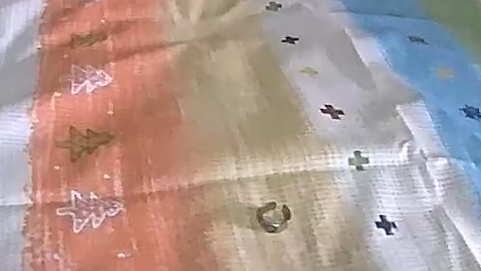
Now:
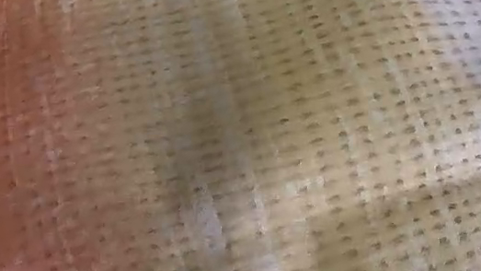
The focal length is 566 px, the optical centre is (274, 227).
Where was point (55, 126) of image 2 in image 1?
[180, 145]
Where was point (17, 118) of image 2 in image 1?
[165, 141]
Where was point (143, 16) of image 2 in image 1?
[211, 118]
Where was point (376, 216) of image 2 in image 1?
[287, 179]
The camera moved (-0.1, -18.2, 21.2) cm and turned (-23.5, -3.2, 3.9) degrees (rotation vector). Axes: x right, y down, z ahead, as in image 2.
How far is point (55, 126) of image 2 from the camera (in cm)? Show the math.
Match in image 1: (180, 145)
Lens distortion: too large to triangulate
Estimated depth ≈ 12.9 cm
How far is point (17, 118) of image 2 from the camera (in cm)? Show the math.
Match in image 1: (165, 141)
Lens distortion: too large to triangulate
Estimated depth ≈ 13.0 cm
